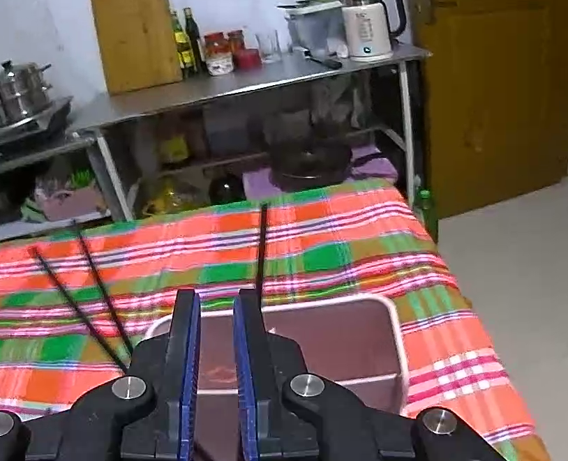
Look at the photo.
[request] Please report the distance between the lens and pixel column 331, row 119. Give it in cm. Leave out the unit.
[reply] 159
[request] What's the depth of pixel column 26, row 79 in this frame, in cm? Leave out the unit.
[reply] 122
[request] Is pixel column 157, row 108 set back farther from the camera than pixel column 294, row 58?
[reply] No.
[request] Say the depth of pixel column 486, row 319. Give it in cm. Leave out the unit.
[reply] 125
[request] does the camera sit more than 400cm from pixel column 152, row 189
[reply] No.
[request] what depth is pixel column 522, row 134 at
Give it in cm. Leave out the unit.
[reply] 159
